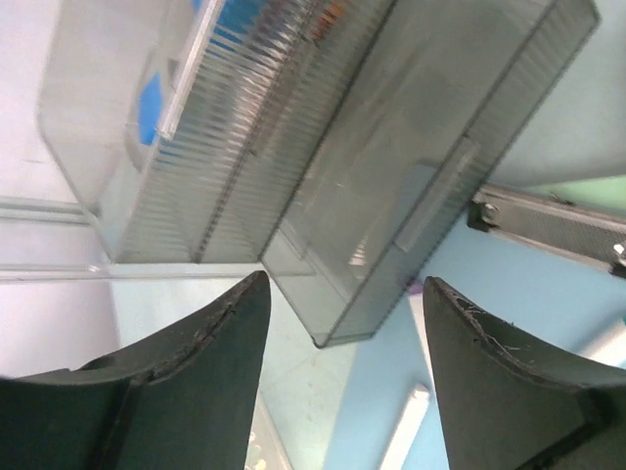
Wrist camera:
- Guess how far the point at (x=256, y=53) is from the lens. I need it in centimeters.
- 20.5 cm
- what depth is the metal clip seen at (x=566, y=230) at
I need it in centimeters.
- 20.4 cm
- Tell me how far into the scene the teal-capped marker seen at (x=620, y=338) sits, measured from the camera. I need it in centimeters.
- 18.6 cm
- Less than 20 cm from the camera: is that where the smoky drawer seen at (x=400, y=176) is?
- no
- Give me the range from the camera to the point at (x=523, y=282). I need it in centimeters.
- 22.4 cm
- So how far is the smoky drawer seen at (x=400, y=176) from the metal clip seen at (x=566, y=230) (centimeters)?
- 11.8 cm
